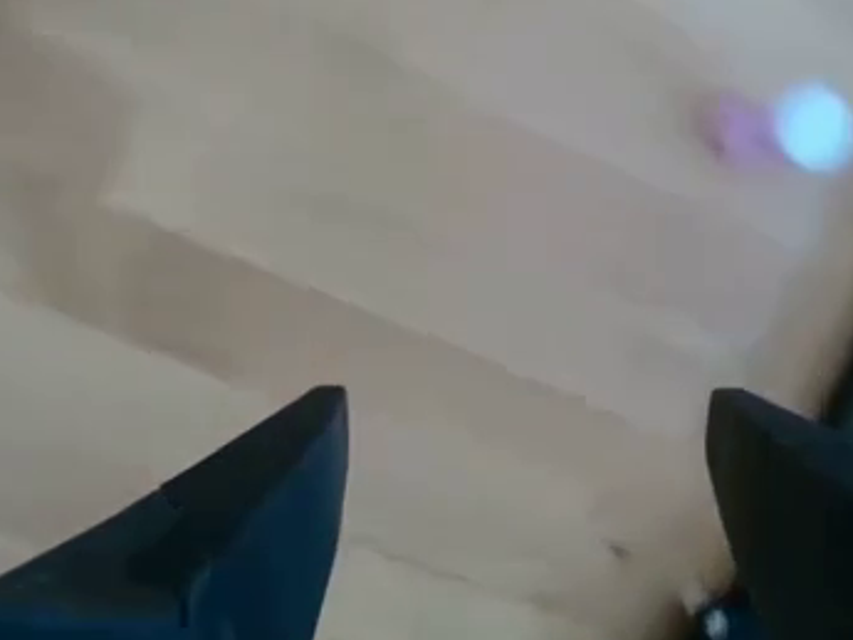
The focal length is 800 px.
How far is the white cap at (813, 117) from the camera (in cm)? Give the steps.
Actual size ≈ 3.8 cm
Edge pixels: (810, 82), (819, 171)
Size in pixels = √((819 − 810)² + (171 − 82)²) = 89 px
Depth = focal length × actual size ÷ size in pixels = 800 × 3.8 ÷ 89 = 34.2 cm
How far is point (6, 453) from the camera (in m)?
0.317
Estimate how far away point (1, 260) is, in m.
0.306
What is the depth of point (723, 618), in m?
0.358
